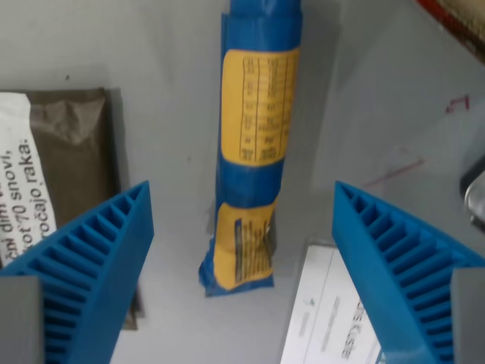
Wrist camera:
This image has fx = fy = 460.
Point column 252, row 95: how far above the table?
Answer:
0.034 m
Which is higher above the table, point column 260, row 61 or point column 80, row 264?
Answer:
point column 80, row 264
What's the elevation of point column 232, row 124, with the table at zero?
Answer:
0.030 m
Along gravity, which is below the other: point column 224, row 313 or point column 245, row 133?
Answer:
point column 224, row 313
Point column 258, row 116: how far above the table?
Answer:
0.034 m
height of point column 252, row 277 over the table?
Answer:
0.025 m
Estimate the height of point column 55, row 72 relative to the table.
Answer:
0.000 m
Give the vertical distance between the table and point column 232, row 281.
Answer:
0.030 m
